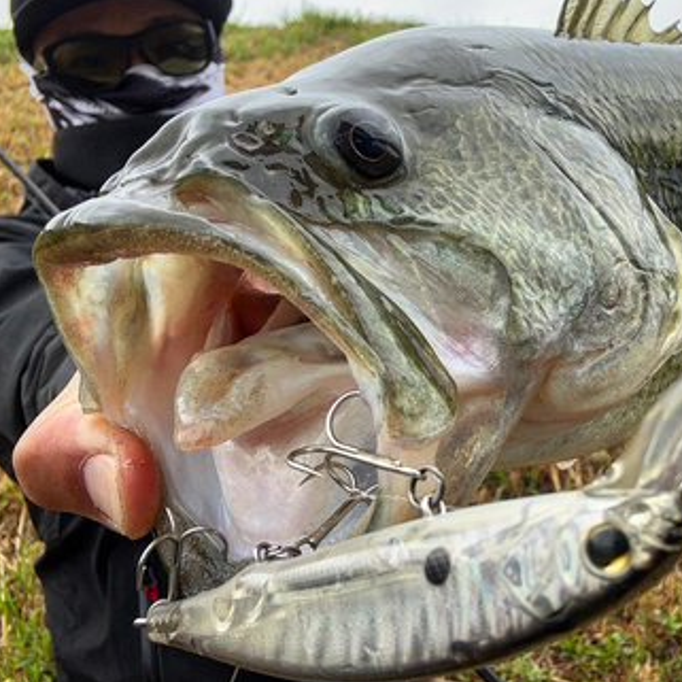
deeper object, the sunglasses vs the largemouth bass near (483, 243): the sunglasses
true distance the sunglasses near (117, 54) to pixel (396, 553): 27.3 in
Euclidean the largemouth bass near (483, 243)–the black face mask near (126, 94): 22.4 in
